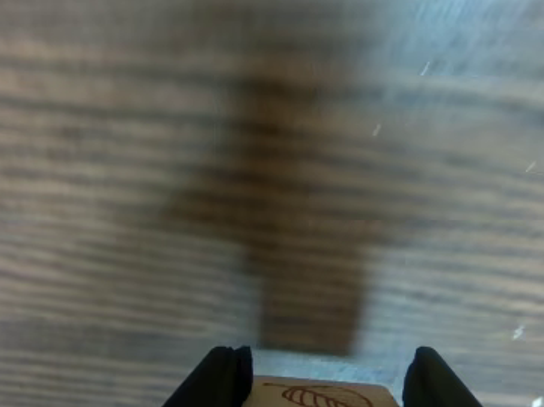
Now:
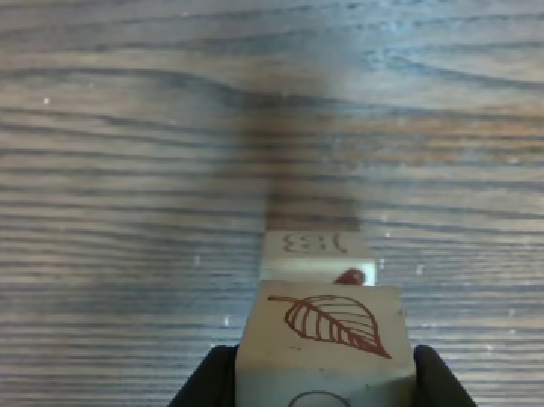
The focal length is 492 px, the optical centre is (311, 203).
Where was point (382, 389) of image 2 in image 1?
moved
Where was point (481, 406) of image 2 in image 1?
out of view
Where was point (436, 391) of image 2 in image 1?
on the gripper
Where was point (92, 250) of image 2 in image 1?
[394, 312]
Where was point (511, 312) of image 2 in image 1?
out of view
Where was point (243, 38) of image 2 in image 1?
out of view
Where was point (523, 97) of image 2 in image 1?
out of view
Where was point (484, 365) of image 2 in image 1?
out of view
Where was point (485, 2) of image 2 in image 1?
out of view
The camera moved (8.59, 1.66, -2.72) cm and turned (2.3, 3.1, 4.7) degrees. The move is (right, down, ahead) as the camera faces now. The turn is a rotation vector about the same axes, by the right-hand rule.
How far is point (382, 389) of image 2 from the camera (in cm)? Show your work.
Match in image 1: it moved, so can't triangulate
Depth ~ 8.0 cm
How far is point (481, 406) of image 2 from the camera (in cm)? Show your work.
Match in image 1: out of view, so can't triangulate
Depth ~ 17.1 cm
